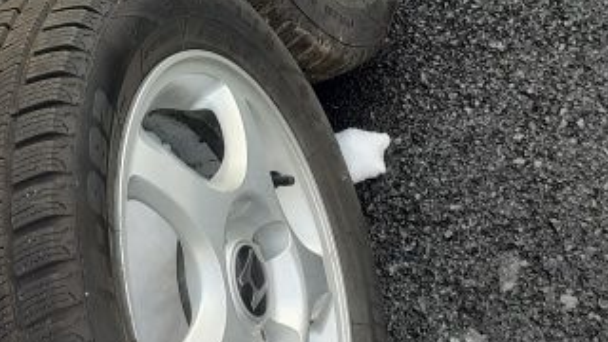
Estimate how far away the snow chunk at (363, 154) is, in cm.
293.0
